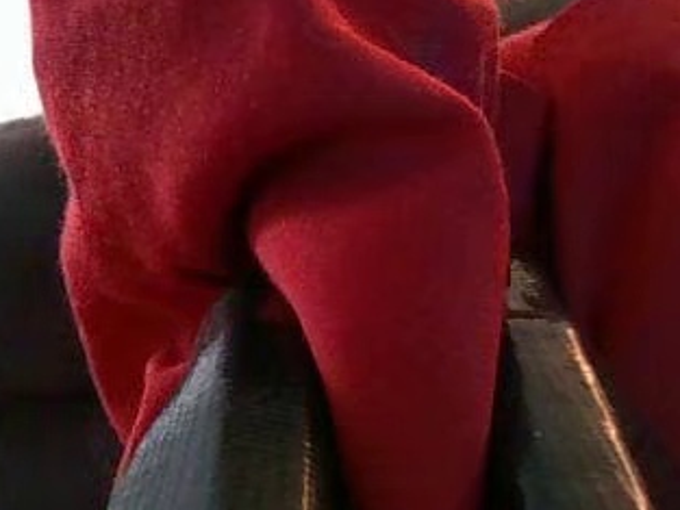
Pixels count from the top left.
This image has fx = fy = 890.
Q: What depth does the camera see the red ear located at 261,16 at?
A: 7.3 cm.
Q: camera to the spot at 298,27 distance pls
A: I'd say 7.2 cm.
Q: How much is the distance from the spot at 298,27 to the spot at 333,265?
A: Close to 2.1 cm.
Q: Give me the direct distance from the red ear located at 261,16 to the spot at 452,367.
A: It comes to 3.3 cm.
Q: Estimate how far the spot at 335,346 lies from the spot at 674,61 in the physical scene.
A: I get 6.3 cm.
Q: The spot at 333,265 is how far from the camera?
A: The depth is 6.4 cm.
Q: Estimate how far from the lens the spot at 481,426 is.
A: 6.2 cm.
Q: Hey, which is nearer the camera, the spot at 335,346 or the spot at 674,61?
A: The spot at 335,346 is closer.
